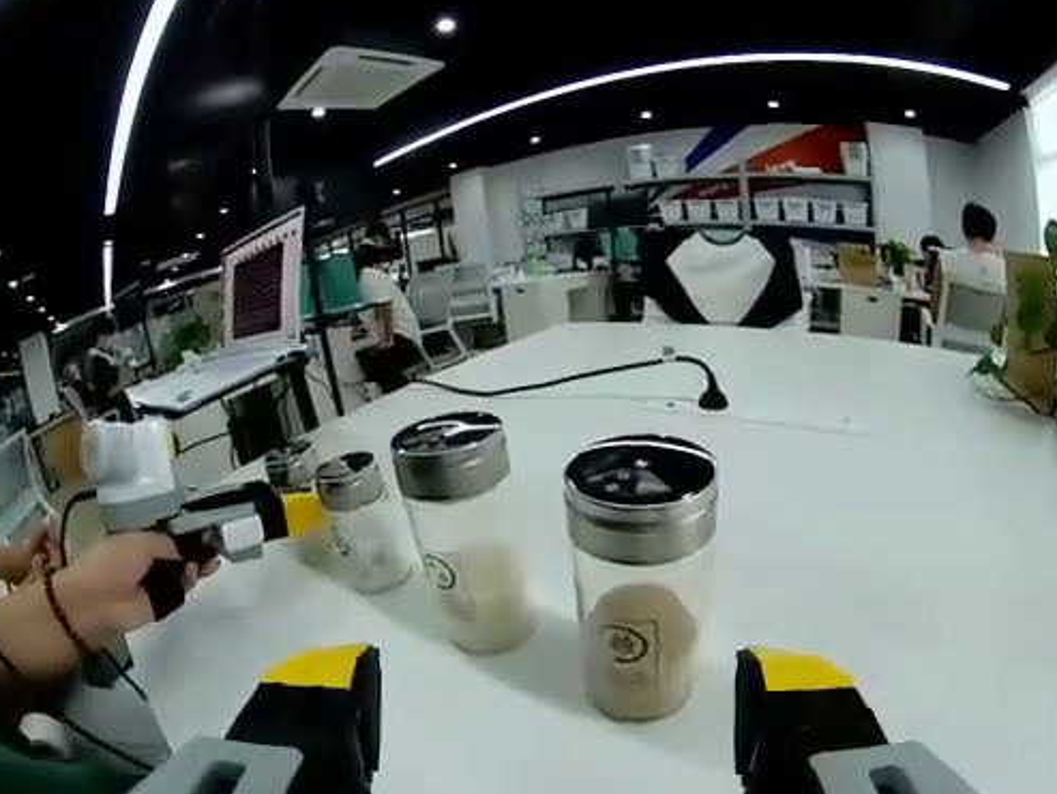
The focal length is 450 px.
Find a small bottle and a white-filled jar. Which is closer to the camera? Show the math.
Small bottle: pixel (449, 456), depth ≈ 18.4 cm
White-filled jar: pixel (639, 492), depth ≈ 13.9 cm
Comparison: 13.9 < 18.4
Closer: white-filled jar
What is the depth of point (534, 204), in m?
5.330
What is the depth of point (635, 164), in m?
4.457
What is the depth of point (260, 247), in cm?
64.5
